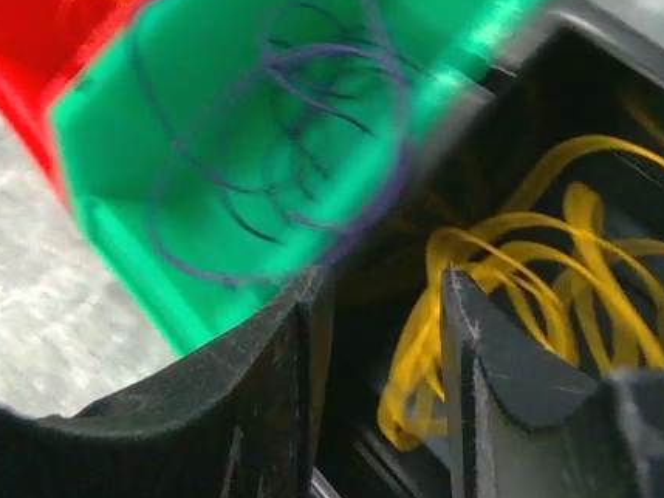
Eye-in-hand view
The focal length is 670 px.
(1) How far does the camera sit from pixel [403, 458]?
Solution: About 0.250 m.
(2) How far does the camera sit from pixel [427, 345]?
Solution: About 0.205 m.
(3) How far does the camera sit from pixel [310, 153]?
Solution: About 0.296 m.
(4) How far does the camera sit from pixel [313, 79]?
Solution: About 0.303 m.
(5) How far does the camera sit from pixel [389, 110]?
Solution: About 0.285 m.
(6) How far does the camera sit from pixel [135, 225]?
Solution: About 0.282 m.
